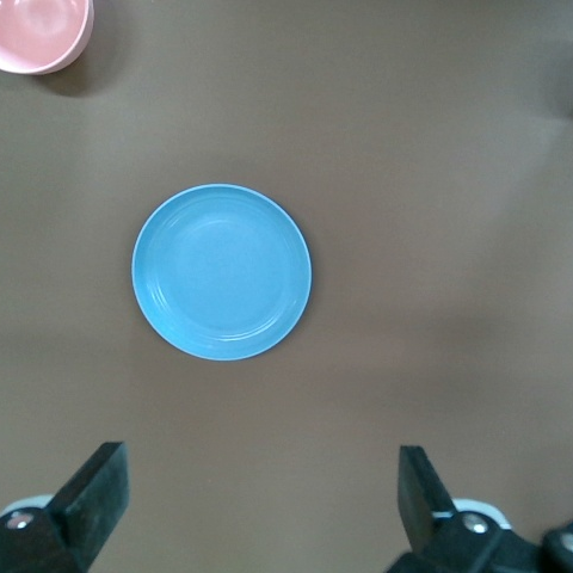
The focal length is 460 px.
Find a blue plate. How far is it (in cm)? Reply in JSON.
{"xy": [221, 272], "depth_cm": 53.5}
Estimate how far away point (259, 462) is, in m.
0.584
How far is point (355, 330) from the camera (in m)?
0.553
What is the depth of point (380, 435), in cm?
57.9
